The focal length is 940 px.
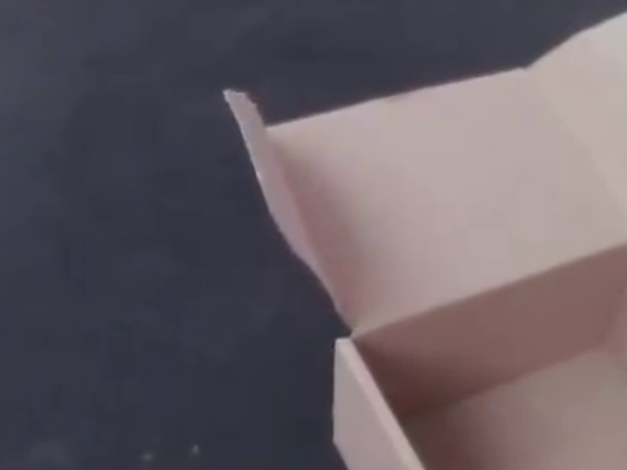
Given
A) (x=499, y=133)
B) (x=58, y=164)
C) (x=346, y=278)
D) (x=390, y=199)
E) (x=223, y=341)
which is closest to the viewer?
(x=346, y=278)

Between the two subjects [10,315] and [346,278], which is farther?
[10,315]

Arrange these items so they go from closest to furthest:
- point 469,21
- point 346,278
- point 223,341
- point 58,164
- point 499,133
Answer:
point 346,278 < point 499,133 < point 223,341 < point 58,164 < point 469,21

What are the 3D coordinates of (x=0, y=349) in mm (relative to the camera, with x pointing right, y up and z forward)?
(-179, -65, 507)

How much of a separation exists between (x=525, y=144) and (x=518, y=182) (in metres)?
0.028

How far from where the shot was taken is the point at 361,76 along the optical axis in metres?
0.693

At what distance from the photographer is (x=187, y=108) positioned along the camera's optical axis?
0.664 meters

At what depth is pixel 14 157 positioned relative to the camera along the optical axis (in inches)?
24.68

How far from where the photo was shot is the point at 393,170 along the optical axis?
0.461 metres

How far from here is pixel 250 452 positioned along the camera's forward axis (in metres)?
0.465

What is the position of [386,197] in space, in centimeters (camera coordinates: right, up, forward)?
(3.5, 1.8, 45.0)

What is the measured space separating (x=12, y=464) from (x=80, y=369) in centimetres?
7.0

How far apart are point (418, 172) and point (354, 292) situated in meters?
0.079

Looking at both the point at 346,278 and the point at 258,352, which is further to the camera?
the point at 258,352

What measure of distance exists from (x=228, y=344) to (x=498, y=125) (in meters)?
0.190

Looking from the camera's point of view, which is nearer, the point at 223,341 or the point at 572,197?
the point at 572,197

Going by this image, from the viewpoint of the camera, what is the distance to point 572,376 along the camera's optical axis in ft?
1.622

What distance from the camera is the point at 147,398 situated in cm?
48.7

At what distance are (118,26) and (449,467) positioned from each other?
47.0cm

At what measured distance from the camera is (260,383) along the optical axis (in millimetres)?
495

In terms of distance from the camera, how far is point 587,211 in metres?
0.451

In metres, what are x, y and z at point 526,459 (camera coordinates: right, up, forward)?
(0.111, -0.115, 0.458)

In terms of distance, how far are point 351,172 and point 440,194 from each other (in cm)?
4.5
